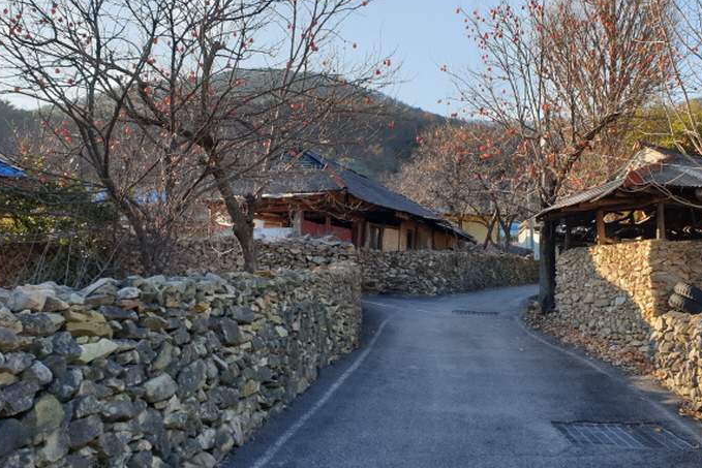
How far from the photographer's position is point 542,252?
56.4 ft

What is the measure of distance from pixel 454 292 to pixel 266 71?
17.5 m

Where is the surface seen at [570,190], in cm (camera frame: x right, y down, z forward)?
(640, -127, 1636)

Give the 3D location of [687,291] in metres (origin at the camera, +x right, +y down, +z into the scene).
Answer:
(5.93, 1.02, 9.89)

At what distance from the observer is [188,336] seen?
518 centimetres

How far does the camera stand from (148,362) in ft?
14.5

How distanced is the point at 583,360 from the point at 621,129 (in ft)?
27.7

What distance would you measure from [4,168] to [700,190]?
1337 cm

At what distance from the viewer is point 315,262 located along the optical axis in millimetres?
18354

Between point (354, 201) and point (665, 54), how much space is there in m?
11.7

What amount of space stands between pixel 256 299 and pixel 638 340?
26.4ft

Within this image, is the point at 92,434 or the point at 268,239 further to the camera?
the point at 268,239

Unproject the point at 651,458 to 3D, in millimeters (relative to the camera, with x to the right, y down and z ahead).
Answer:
(3140, 2342, 5850)

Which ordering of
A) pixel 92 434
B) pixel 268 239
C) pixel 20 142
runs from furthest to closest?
1. pixel 268 239
2. pixel 20 142
3. pixel 92 434

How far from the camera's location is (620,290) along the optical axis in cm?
1194

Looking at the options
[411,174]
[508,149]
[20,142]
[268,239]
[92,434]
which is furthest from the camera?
[411,174]

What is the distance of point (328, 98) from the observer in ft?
27.9

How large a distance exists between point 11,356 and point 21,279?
571cm

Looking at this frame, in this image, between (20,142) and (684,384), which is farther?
(20,142)

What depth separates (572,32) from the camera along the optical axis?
15383 millimetres

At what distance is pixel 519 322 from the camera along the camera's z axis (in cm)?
1577

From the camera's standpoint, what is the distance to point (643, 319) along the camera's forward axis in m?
10.9

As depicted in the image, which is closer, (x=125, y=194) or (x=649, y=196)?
(x=125, y=194)
